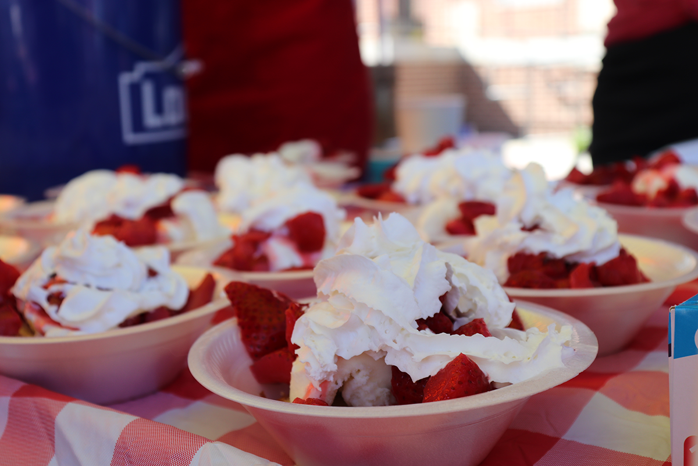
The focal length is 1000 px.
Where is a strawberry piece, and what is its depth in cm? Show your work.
Location: (259, 317)
Opposite edges: (241, 281), (273, 350)
Apparent span = √((273 - 241)² + (350 - 281)²) = 76 px
Actual span ≈ 3.2 cm
Depth = focal length × actual span / apparent span = 1000 × 3.2 / 76 = 42.1 cm
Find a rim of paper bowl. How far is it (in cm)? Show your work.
Location: (408, 410)
Opposite edges: (199, 382), (593, 360)
Apparent span = √((593 - 199)² + (382 - 360)²) = 395 px
Actual span ≈ 13.7 cm
Depth = focal length × actual span / apparent span = 1000 × 13.7 / 395 = 34.7 cm
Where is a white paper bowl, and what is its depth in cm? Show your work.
Location: (260, 279)
Opposite edges: (179, 255), (316, 290)
Apparent span = √((316 - 179)² + (290 - 255)²) = 141 px
Actual span ≈ 7.1 cm
Depth = focal length × actual span / apparent span = 1000 × 7.1 / 141 = 50.4 cm
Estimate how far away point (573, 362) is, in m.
0.36
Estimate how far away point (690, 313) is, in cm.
33.8
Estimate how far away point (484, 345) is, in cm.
36.8
